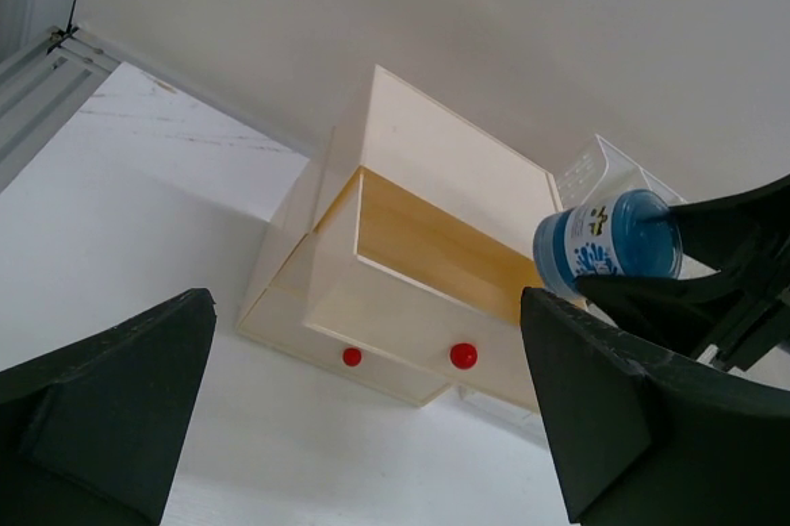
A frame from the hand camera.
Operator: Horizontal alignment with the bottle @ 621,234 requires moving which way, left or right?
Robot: right
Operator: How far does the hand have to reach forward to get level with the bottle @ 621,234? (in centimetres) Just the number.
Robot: 11.5
